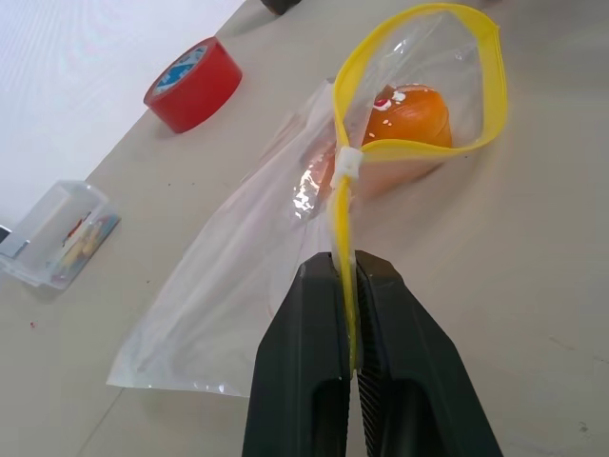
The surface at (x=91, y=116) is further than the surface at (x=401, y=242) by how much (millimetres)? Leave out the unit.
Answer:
515
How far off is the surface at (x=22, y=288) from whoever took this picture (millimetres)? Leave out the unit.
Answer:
427
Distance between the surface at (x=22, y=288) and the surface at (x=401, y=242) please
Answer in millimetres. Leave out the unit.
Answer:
457
